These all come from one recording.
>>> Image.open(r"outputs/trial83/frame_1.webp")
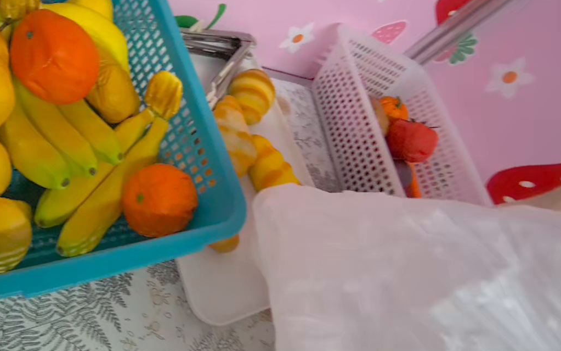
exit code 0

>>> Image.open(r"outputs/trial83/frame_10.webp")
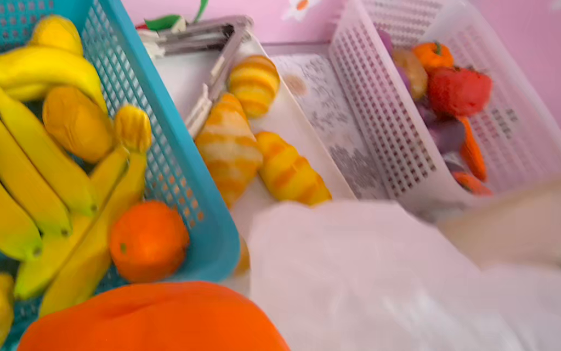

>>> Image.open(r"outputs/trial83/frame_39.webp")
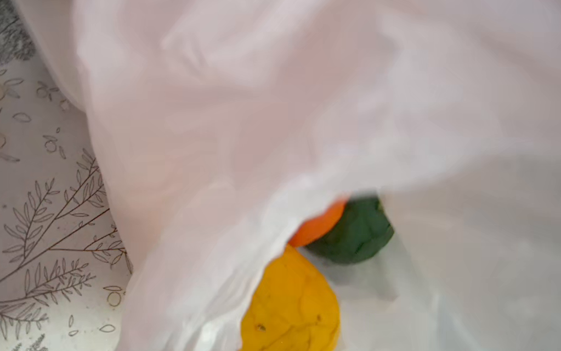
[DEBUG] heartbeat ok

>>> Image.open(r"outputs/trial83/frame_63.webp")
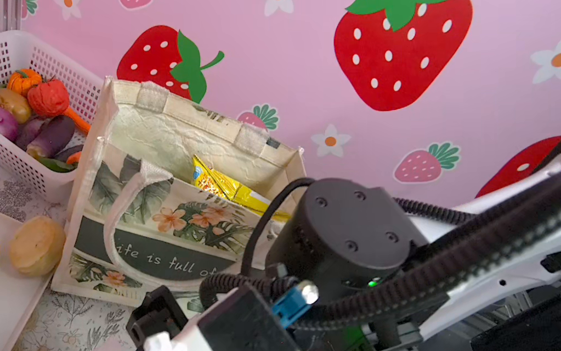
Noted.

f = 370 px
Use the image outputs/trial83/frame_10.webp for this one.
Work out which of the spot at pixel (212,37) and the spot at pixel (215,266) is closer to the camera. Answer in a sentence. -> The nearer to the camera, of the spot at pixel (212,37) and the spot at pixel (215,266), is the spot at pixel (215,266).
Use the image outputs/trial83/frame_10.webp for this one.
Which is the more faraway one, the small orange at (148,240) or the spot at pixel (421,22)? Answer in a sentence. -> Of the small orange at (148,240) and the spot at pixel (421,22), the camera is farther from the spot at pixel (421,22).
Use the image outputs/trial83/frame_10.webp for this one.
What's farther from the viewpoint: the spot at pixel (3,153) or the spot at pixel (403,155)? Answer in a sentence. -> Between the spot at pixel (3,153) and the spot at pixel (403,155), the one lying at greater depth is the spot at pixel (403,155).
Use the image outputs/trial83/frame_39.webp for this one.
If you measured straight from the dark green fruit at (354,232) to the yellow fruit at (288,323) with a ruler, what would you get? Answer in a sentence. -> The segment joining the dark green fruit at (354,232) and the yellow fruit at (288,323) has a length of 7.7 cm.
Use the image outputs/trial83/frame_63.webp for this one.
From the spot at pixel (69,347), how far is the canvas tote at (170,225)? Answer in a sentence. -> The actual distance between the spot at pixel (69,347) and the canvas tote at (170,225) is close to 20.7 cm.
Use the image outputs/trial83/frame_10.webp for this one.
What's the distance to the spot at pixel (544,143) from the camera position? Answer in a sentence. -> The spot at pixel (544,143) has a depth from the camera of 64.2 cm.
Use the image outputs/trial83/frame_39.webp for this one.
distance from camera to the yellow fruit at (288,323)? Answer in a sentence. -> The distance between the lens and the yellow fruit at (288,323) is 19.7 cm.
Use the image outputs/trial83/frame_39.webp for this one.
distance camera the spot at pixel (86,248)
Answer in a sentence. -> The spot at pixel (86,248) has a depth from the camera of 17.1 cm.
